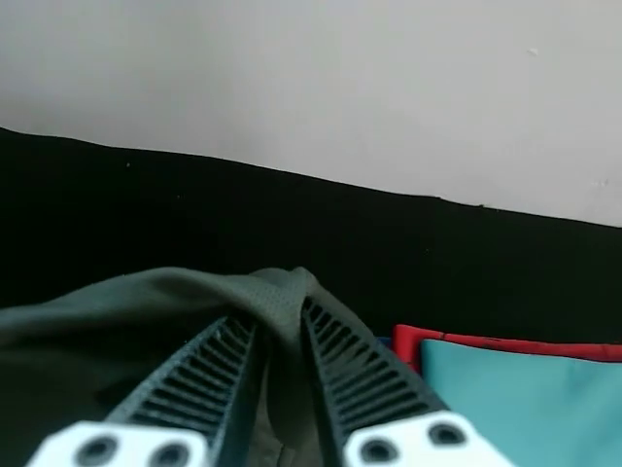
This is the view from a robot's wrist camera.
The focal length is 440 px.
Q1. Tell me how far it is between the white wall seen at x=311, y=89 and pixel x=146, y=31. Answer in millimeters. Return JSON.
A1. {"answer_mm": 108}

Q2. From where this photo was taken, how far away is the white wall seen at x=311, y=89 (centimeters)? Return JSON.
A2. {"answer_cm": 29.3}

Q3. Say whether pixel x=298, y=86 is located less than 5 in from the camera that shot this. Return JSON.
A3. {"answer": false}

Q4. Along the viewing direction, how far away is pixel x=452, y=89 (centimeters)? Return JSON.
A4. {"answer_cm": 29.8}

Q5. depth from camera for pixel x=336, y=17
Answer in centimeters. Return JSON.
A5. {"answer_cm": 27.9}

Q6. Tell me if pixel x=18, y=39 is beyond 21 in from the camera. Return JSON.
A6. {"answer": false}

